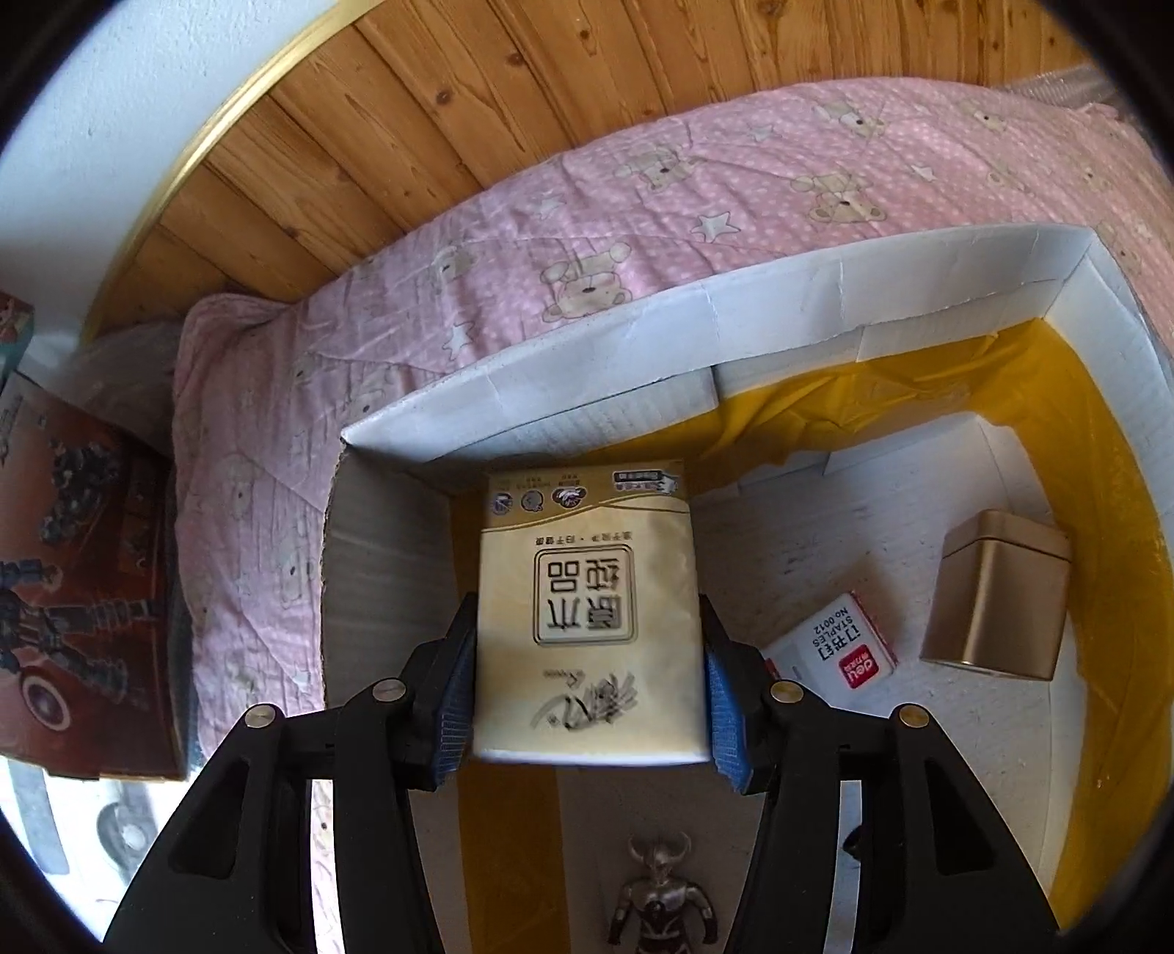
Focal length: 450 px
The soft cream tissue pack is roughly 1.9in across.
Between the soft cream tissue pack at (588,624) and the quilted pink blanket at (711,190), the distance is 11.1in.
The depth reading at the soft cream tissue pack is 3.7in.
